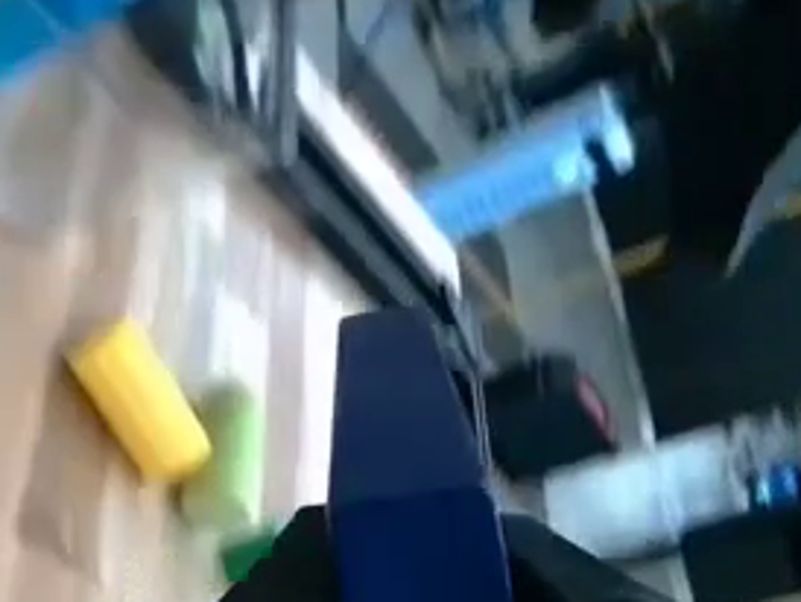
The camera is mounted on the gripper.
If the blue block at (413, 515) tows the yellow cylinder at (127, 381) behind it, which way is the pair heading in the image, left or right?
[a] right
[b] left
a

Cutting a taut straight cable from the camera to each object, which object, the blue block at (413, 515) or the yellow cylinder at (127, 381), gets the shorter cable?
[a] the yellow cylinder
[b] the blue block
b

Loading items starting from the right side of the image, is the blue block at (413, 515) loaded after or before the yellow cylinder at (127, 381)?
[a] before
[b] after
a

